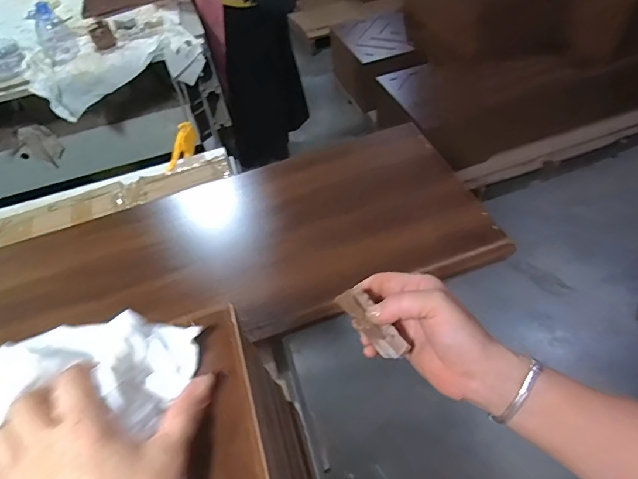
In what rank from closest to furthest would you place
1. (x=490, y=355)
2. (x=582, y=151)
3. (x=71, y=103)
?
(x=490, y=355) → (x=71, y=103) → (x=582, y=151)

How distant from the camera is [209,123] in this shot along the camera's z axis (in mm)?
1606

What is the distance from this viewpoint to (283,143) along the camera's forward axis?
6.346 ft

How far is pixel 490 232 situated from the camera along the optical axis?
694 mm

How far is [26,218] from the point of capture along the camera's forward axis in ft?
2.851

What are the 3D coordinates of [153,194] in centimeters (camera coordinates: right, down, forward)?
(-32.6, -9.0, 87.7)

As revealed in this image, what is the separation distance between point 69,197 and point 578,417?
0.926m

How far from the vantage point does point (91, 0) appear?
144.4 centimetres

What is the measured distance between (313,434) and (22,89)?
1275mm

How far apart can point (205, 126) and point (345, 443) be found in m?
1.168

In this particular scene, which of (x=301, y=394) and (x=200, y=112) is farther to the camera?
(x=200, y=112)

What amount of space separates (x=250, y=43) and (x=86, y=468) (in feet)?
5.168

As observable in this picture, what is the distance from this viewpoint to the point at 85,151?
1774 mm

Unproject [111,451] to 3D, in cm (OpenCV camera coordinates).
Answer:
(-11.5, 11.7, 25.0)

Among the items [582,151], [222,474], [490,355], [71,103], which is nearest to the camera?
[222,474]

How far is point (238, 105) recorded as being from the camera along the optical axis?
1734mm

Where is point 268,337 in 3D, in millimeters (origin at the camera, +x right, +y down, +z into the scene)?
(-70, 136, 620)

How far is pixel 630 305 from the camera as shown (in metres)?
1.568

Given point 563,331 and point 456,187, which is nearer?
point 456,187

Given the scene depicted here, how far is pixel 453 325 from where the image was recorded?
330 mm

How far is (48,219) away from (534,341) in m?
1.487

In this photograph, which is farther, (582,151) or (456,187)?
(582,151)

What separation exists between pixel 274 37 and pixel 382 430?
1.384 m
